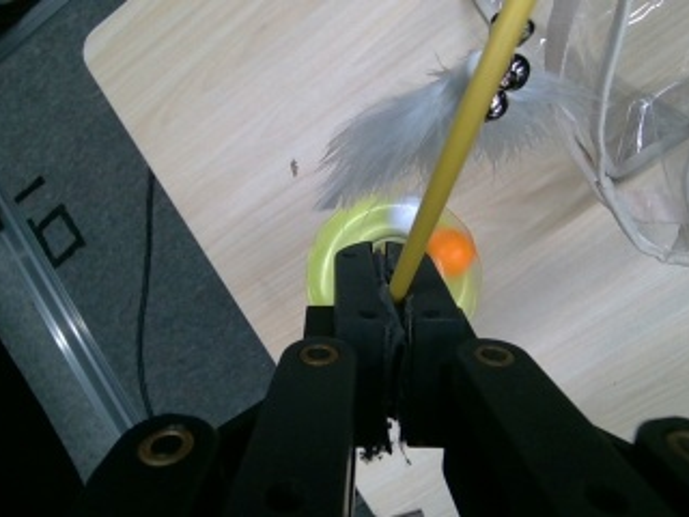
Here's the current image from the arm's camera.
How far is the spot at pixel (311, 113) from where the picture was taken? roughly 0.407 m
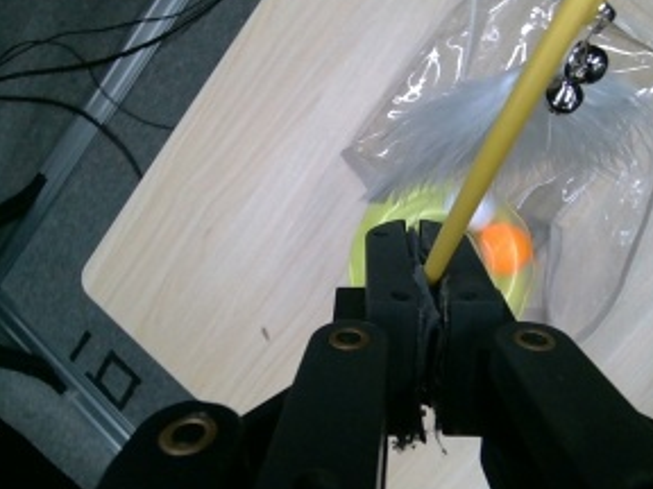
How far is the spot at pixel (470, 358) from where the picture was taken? roughly 0.083 m
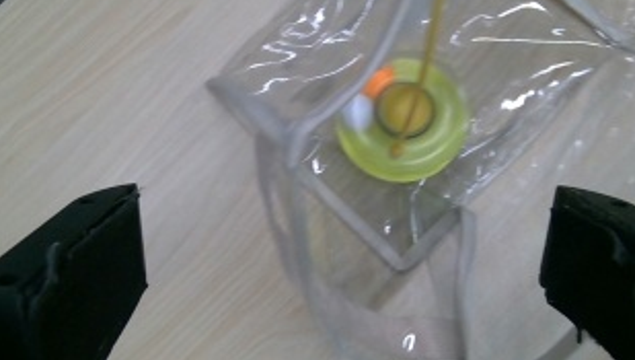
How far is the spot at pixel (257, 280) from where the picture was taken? roughly 0.336 m
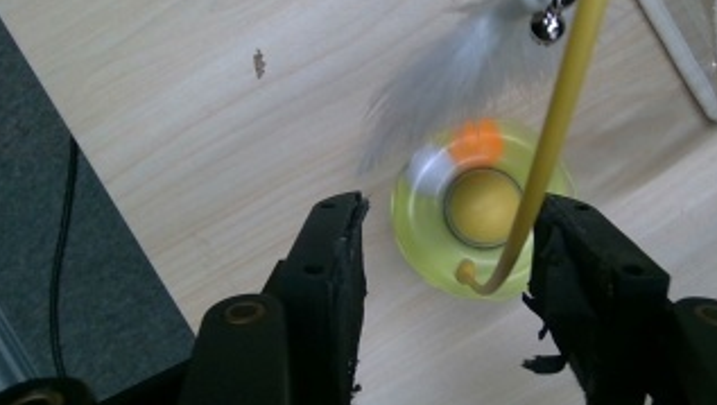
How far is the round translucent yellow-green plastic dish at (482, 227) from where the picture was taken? roughly 0.217 m
